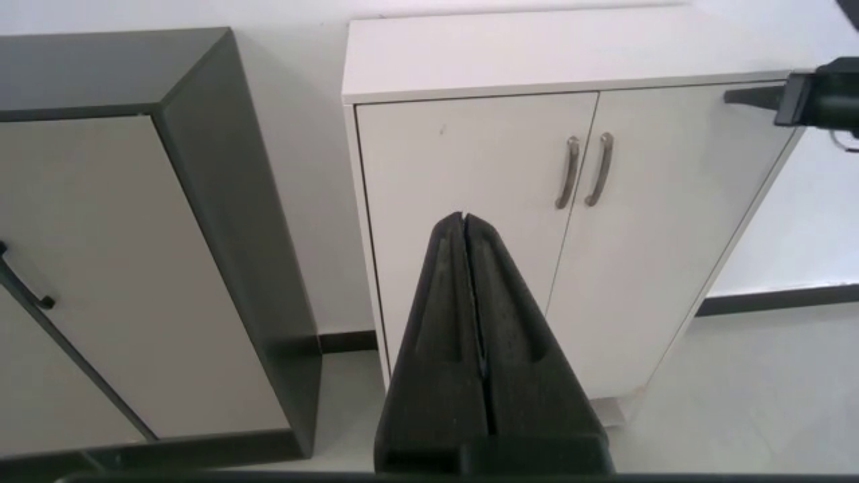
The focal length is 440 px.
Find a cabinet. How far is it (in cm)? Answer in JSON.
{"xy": [564, 81], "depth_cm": 44.6}
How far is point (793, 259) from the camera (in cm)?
109.9
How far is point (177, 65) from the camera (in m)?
0.498
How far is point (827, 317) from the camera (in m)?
1.167
